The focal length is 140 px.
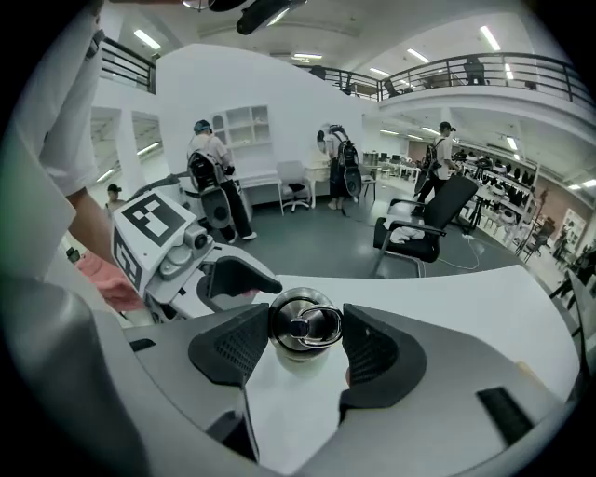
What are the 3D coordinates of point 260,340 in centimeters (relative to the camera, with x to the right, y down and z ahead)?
(-2.9, 6.7, 7.8)

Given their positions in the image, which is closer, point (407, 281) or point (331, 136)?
point (407, 281)

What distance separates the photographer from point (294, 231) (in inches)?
82.14

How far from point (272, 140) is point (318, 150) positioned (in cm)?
86.3

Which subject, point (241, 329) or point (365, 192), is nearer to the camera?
point (241, 329)

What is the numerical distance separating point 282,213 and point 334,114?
2.246 metres

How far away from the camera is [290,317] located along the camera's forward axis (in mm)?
92

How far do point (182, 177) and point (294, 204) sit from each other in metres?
1.934

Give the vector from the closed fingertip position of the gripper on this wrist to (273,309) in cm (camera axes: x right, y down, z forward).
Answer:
(-1.6, -0.1, -1.1)

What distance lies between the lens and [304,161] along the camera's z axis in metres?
2.525

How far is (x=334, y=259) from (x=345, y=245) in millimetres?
299

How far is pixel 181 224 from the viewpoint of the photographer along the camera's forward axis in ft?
0.396

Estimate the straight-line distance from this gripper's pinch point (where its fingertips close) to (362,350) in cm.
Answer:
6.0

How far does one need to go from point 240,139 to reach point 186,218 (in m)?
2.705

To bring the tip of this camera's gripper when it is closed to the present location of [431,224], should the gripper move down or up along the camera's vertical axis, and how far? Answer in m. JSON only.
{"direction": "up", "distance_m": 0.148}

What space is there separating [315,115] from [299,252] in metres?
2.487

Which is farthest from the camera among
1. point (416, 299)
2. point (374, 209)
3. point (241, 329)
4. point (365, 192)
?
point (365, 192)

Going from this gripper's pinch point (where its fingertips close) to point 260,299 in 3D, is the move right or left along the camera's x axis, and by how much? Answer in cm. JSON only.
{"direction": "left", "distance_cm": 9.8}

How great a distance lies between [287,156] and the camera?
2384 mm

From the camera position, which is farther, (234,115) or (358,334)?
(234,115)

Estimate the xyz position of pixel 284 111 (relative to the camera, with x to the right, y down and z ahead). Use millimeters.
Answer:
(-349, -2211, 1949)

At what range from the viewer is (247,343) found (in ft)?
0.212

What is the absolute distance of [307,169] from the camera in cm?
243.7

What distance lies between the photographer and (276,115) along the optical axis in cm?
196.0

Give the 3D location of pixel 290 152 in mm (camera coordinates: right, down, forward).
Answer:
(-267, -1590, 2362)

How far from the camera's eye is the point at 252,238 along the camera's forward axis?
6.569 feet

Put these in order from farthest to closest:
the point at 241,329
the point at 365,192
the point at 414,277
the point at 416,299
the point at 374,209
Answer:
1. the point at 365,192
2. the point at 374,209
3. the point at 414,277
4. the point at 416,299
5. the point at 241,329
